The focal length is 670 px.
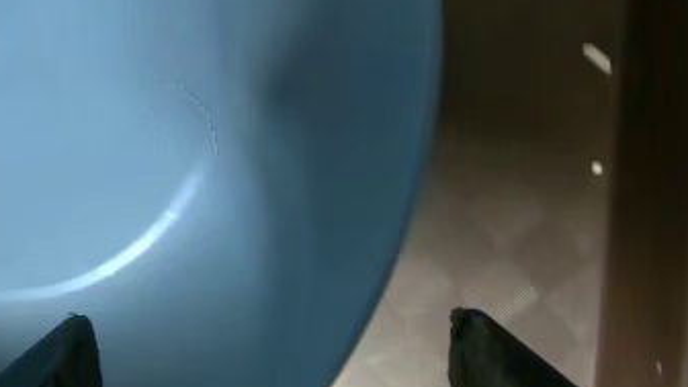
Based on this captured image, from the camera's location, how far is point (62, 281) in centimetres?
15.5

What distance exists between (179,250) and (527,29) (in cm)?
9.1

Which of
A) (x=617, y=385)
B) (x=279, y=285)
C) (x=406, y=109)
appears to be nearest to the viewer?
(x=406, y=109)

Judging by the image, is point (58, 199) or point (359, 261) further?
point (58, 199)

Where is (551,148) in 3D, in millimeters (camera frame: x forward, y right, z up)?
(147, 44, 10)

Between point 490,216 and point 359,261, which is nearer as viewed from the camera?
point 359,261

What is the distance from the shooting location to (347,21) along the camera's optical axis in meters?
0.12

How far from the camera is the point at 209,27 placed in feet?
0.47

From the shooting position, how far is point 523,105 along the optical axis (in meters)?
0.15

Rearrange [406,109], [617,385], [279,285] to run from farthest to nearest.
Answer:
[617,385]
[279,285]
[406,109]

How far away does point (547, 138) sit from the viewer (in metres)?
0.15

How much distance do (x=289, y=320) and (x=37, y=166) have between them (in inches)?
2.98

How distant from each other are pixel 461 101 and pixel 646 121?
1.47 inches

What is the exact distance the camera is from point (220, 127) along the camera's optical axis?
14.7cm

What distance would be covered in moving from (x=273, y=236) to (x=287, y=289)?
0.044ft

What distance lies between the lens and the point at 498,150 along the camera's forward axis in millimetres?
148

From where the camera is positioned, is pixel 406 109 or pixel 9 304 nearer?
pixel 406 109

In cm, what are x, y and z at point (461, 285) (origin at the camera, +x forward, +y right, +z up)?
(15.2, 2.5, -2.0)

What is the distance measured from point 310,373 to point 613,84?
0.289ft

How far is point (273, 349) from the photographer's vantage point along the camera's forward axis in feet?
0.41

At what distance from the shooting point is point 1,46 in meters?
0.15

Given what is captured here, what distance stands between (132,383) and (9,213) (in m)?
0.05

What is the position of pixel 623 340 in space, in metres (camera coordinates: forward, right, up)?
(0.151, 0.058, -0.030)
